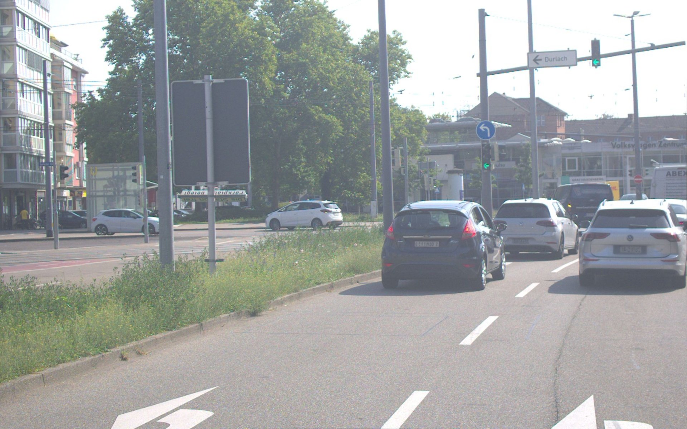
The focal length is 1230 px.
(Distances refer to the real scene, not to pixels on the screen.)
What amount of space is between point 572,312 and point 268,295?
3.98 metres

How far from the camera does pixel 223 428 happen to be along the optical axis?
815 cm

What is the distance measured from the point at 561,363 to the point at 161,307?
14.4 ft

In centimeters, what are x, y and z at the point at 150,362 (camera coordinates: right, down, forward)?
(-178, 141, 1145)

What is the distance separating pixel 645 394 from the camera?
9.53 meters

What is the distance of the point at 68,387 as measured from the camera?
9940 millimetres

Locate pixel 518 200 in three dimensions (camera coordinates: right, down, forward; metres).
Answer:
(4.27, -0.23, 29.53)

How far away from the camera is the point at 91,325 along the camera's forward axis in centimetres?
1111

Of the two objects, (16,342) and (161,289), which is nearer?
(16,342)

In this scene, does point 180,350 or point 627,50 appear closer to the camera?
point 180,350

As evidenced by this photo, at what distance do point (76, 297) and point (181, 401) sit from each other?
13.1ft

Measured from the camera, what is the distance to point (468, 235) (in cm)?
1913

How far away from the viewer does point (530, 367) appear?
10.9 metres

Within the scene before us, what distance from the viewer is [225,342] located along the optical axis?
1284 centimetres

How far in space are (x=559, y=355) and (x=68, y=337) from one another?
4639 millimetres

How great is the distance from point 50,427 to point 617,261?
1272cm

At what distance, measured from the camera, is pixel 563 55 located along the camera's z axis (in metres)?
37.3

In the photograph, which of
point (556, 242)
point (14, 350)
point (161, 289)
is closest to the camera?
point (14, 350)

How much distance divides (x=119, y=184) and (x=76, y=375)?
67.6 meters

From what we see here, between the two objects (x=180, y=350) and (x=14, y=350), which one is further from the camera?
(x=180, y=350)

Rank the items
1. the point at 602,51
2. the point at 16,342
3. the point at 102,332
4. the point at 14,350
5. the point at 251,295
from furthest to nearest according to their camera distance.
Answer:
the point at 602,51, the point at 251,295, the point at 102,332, the point at 16,342, the point at 14,350

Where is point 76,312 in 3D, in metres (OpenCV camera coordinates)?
(-2.74, 1.06, 12.71)

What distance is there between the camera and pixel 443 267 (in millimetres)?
19044
